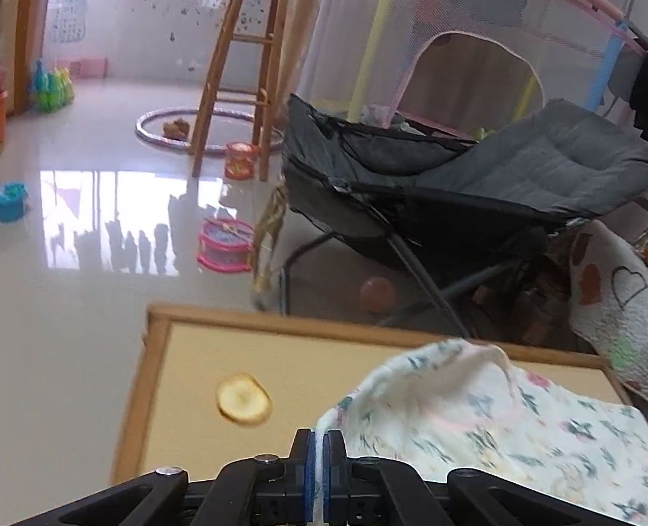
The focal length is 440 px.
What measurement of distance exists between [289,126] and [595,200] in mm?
704

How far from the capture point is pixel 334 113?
1.431 m

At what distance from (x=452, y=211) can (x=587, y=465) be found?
1.624 feet

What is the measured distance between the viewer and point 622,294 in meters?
0.931

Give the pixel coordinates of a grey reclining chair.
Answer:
[452,184]

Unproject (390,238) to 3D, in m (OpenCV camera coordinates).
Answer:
(0.107, -0.041, 0.726)

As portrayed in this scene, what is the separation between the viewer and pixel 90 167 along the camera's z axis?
1.702 m

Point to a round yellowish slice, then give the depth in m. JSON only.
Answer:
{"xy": [243, 399], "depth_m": 0.292}

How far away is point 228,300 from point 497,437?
0.915m

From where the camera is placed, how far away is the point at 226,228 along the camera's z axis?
1.249 metres

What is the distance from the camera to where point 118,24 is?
10.623ft

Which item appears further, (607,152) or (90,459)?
(607,152)

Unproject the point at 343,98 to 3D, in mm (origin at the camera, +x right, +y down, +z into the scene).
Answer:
(62, -537, 1383)

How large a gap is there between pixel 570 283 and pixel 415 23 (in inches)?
34.07

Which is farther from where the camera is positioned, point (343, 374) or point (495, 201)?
point (495, 201)

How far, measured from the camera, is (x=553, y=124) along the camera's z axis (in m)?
1.020

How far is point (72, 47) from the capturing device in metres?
3.198

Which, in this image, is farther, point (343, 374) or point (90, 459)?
point (90, 459)

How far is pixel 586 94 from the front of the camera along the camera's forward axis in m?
1.103
